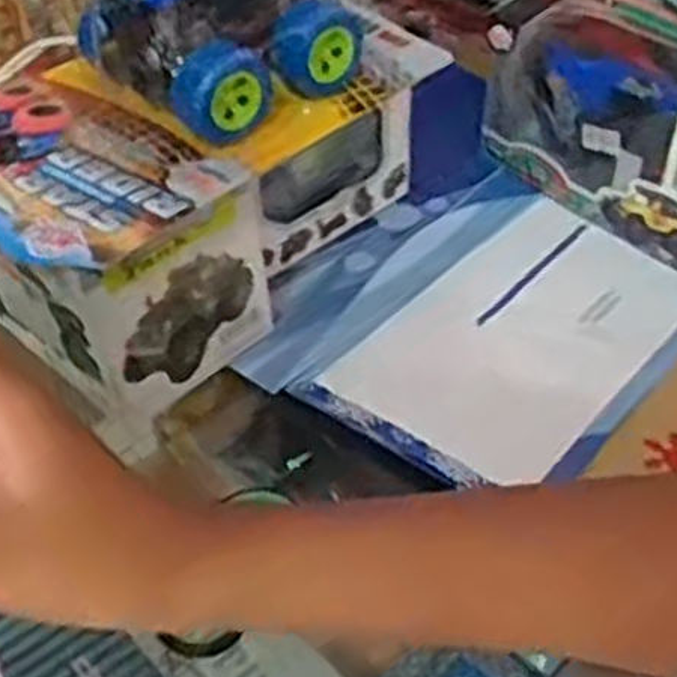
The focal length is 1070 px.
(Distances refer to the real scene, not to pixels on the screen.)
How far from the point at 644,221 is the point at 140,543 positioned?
0.316 m

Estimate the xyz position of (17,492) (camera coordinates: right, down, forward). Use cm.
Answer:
(-8.4, 4.0, 28.0)

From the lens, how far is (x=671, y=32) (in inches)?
19.24

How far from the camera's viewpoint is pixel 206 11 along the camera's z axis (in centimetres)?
41.4

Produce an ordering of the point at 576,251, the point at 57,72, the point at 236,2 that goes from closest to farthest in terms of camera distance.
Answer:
the point at 236,2
the point at 57,72
the point at 576,251

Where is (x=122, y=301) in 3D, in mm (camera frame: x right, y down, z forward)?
(-84, -14, 413)

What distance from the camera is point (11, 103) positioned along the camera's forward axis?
46.4 cm

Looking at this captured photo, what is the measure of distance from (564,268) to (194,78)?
0.205 m

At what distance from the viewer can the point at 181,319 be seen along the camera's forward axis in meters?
0.443

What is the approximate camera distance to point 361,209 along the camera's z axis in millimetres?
536

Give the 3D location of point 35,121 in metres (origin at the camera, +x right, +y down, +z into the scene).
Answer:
(-0.129, -0.093, 0.451)

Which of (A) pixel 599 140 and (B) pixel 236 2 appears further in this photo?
(A) pixel 599 140

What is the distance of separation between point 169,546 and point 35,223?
164 mm

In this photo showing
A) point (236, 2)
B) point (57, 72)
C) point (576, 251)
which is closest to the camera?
point (236, 2)

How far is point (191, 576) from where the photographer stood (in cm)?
29.8

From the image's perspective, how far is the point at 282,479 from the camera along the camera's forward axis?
0.611 m

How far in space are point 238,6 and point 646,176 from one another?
20.6 cm

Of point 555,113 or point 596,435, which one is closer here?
point 596,435

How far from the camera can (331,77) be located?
17.60 inches

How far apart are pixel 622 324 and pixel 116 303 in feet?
0.739

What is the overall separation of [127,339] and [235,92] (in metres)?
0.107

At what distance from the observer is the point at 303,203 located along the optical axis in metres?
0.515
